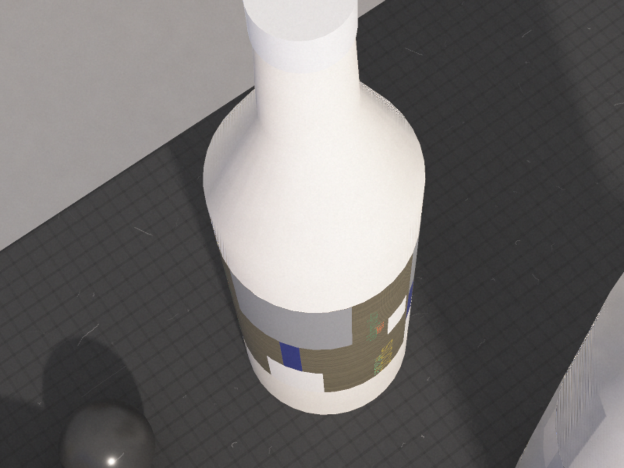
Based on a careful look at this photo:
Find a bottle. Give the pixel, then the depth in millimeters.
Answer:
(316, 210), 410 millimeters

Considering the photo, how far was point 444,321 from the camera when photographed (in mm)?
619

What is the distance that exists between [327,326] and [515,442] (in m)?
0.158

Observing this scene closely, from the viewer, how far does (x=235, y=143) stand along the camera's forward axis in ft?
1.363

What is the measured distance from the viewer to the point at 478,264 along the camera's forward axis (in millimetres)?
629

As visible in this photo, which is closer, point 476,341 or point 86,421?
point 86,421

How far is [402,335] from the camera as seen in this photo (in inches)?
21.98

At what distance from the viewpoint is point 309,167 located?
1.302 feet

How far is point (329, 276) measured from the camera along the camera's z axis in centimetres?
43.1

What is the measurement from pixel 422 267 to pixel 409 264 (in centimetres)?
15.3

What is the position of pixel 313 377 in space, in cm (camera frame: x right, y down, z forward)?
(0.1, 6.0, 54.5)

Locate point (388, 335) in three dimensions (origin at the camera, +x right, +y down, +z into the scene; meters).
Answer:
(0.031, 0.041, 0.528)

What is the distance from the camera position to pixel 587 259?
0.628 meters

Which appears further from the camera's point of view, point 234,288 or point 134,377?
point 134,377

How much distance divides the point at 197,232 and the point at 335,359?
144mm

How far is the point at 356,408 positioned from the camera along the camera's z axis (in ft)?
1.984

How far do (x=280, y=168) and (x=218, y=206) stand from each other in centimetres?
4.3

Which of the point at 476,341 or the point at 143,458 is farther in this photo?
the point at 476,341
